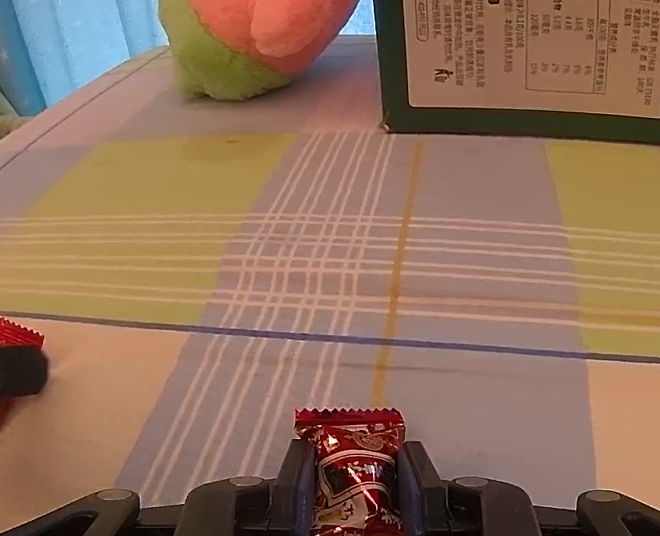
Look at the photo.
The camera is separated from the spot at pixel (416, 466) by 11.4 centimeters.
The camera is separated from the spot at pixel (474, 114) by 33.5 centimeters.
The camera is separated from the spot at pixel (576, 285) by 22.6 centimeters.
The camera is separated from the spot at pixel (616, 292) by 22.0 centimeters.
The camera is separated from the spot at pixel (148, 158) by 36.8 centimeters.
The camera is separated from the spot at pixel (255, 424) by 19.1 centimeters.
